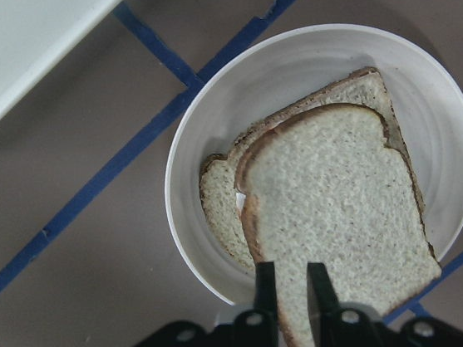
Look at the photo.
Own-frame vertical end effector shift toward the plate at (292, 64) - up
